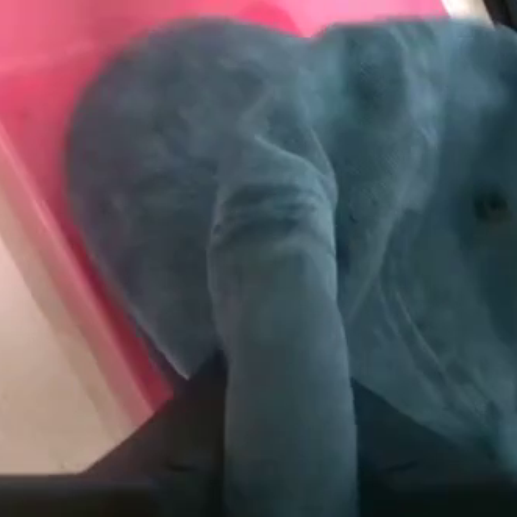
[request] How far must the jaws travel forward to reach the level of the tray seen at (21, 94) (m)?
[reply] It's 0.109 metres.
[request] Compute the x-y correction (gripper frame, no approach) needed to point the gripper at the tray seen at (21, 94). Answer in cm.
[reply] The gripper should go 8.6 centimetres left and 5.6 centimetres up.
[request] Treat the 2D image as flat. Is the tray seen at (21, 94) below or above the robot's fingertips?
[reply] In the 2D image, the tray seen at (21, 94) is above the robot's fingertips.
